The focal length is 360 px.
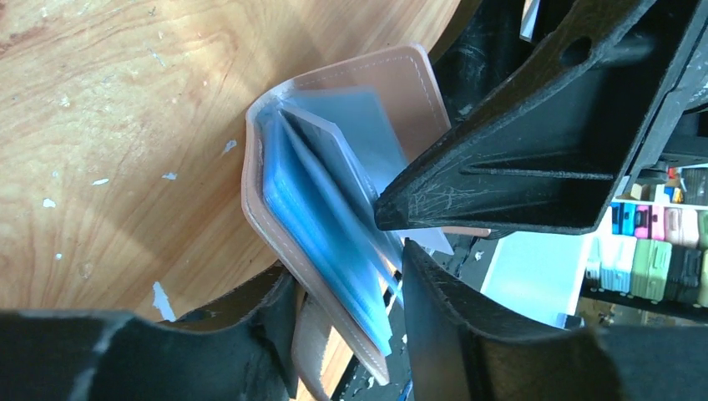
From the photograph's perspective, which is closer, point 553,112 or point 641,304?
point 553,112

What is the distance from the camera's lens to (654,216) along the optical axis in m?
3.594

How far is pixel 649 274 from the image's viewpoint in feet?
10.908

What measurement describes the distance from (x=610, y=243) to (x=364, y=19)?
14.083ft

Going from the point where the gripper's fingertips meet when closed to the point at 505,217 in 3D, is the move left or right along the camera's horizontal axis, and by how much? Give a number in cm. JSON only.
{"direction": "right", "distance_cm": 5.6}

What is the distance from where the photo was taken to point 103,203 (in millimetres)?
115

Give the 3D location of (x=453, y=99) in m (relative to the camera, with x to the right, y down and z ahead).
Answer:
(0.042, -0.047, 0.161)

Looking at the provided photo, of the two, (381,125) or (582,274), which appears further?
(582,274)

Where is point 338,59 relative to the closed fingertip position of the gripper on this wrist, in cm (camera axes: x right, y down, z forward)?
(-1.0, -9.2, 3.6)

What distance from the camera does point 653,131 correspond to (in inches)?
4.47

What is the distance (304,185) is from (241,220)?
4.9 cm

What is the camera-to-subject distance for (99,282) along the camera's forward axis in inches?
4.56

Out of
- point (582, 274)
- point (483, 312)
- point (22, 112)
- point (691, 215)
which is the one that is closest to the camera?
point (483, 312)

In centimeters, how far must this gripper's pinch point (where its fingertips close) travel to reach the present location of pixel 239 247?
5.0

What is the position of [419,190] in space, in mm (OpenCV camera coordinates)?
(20, -5, 123)

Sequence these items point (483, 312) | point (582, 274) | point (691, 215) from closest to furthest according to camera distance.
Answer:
point (483, 312), point (582, 274), point (691, 215)

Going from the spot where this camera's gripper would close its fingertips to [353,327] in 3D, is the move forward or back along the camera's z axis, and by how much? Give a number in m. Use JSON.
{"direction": "back", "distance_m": 0.030}

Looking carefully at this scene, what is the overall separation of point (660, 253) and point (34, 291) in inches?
173.40

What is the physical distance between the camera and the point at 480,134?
112 millimetres

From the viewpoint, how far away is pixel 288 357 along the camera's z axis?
9.3 centimetres

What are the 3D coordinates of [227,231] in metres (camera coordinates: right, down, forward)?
(-0.055, 0.011, 0.148)

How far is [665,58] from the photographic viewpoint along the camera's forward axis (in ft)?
0.309

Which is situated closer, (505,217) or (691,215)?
(505,217)

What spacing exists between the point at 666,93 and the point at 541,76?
3.6cm

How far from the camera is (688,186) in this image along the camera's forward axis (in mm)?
3695

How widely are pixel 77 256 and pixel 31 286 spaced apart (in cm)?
1.3
